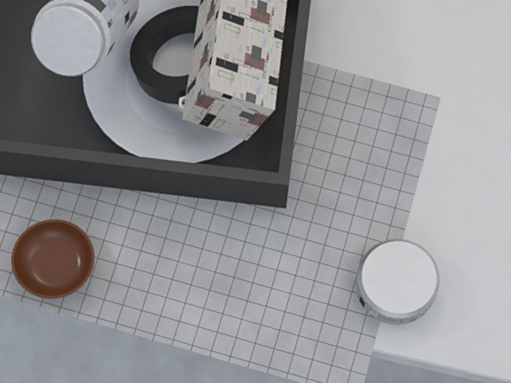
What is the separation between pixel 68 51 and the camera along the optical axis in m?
1.438

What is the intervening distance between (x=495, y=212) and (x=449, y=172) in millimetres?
66

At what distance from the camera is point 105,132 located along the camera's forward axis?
1.545 meters

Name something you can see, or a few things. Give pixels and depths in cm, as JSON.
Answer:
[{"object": "can", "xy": [397, 281], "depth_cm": 148.9}, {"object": "jar", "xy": [80, 33], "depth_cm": 142.8}]

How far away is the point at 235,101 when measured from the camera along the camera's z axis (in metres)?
1.435

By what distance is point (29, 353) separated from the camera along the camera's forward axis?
229.6 centimetres

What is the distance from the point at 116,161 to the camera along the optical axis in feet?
4.869

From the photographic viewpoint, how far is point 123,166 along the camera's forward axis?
4.872ft

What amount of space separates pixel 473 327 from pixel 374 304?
0.370 ft

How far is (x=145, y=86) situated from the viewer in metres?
1.544

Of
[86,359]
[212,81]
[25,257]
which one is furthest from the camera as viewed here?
[86,359]

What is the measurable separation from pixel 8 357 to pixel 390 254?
3.202 feet

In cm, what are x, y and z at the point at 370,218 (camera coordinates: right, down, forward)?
(12.2, 2.9, 154.8)

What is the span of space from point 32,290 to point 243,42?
33.6cm

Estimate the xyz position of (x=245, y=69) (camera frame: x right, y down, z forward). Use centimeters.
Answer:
(-1.0, -12.1, 144.7)

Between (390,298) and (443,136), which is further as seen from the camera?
(443,136)

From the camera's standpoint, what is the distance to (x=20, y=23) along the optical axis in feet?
5.292

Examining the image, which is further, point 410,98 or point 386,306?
point 410,98
